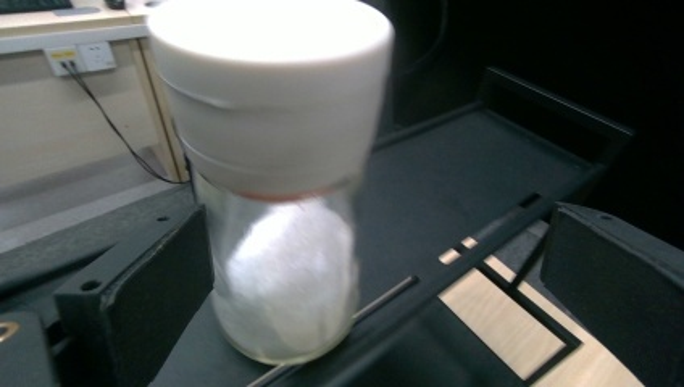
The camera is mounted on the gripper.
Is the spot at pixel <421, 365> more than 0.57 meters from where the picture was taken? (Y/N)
N
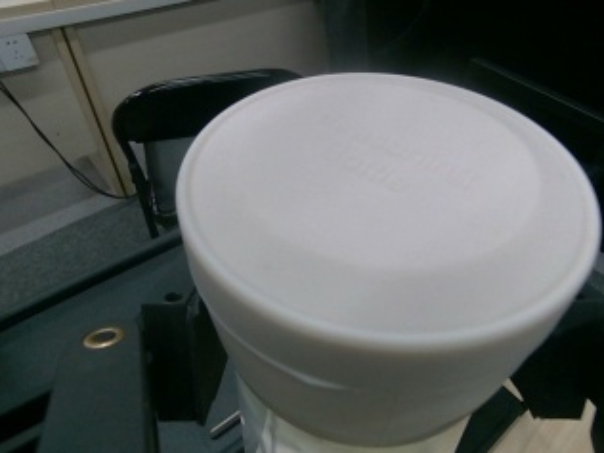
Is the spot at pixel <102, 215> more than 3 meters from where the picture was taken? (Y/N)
N
